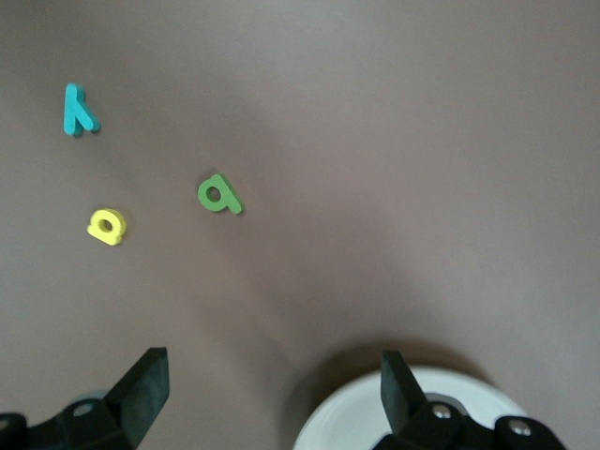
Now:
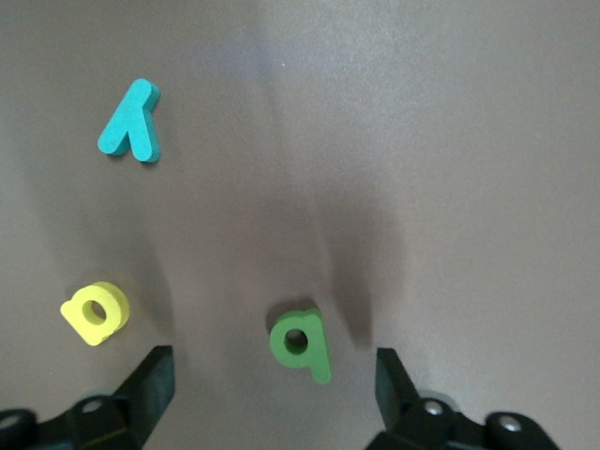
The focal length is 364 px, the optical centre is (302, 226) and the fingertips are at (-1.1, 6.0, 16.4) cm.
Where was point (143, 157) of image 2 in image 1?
[90, 127]
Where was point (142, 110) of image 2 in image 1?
[77, 102]
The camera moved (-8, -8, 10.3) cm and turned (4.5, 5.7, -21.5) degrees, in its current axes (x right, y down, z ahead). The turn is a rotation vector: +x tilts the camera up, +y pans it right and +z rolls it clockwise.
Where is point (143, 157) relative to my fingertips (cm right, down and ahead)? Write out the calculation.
Same point in image 1: (90, 127)
Lens distortion: small
Corrected for the turn = (90, 127) rotated by (-4.5, -5.7, 21.5) degrees = (95, 72)
Disparity in y = 72 - 157 = -85 px
Pixels from centre = 72 - 226 = -154 px
Depth = (focal length * move down - pixels from centre * move ahead) / disparity = (364 * (-8) - (-154) * 10.3) / (-85) = (-2912 - (-1586.2)) / (-85) = -1325.8 / (-85) = 15.6 cm
Right of the camera = (x - centre x) * depth / focal length = (143 - 302) * 15.6 / 364 = -6.8 cm
Down from the camera = (y - centre y) * depth / focal length = (157 - 226) * 15.6 / 364 = -3.0 cm
From the fingertips = (right, down, depth) - fingertips = (-6.8, -3.0, 15.6) - (-1.1, 6.0, 16.4) = (-5.7, -9.0, -0.8) cm
Between the fingers? no
